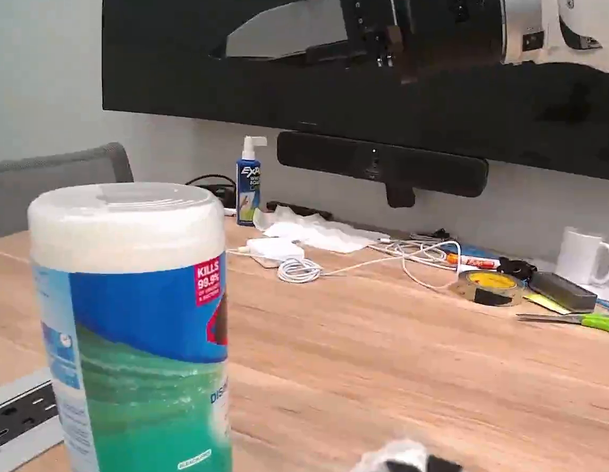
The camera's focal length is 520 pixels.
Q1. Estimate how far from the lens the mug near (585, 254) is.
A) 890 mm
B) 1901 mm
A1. A

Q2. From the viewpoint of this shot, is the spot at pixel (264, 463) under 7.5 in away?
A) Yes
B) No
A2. B

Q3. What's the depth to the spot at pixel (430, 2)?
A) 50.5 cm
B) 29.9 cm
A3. B

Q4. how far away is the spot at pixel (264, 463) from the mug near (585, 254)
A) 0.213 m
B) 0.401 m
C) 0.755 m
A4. C

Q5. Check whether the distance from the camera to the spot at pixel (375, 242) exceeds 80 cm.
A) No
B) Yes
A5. B

